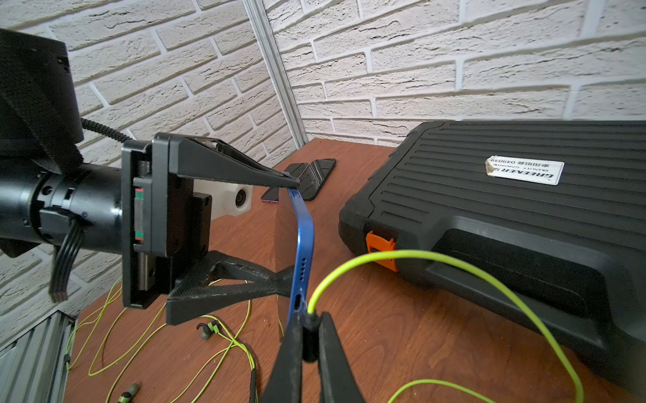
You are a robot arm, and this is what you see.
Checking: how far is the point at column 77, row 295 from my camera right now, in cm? 49.7
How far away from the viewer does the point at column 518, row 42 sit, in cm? 30.6
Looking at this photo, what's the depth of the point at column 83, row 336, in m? 0.402
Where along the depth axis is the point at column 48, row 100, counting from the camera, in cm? 11.9
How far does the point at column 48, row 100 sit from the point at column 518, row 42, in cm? 48.1
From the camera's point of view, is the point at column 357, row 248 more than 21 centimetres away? Yep
